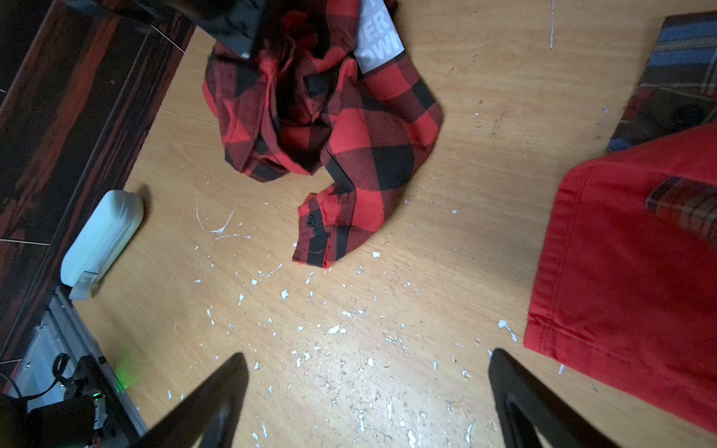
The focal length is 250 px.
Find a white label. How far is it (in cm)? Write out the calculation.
Location: (379, 47)
Edge pixels: (358, 38), (393, 23)
Apparent size = √((393 - 358)² + (38 - 23)²) = 38 px
Actual size ≈ 4.0 cm
Distance = focal length × actual size / apparent size = 250 × 4.0 / 38 = 26.3 cm
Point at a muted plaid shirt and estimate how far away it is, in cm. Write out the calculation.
Location: (304, 115)
Edge pixels: (245, 173), (410, 61)
Apparent size = √((410 - 245)² + (173 - 61)²) = 199 px
Actual size ≈ 21.4 cm
Distance = focal length × actual size / apparent size = 250 × 21.4 / 199 = 26.9 cm
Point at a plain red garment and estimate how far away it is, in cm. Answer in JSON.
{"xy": [623, 313], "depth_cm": 16.2}
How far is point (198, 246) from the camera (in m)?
0.36
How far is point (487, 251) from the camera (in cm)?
20.7
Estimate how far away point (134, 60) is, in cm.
49.7
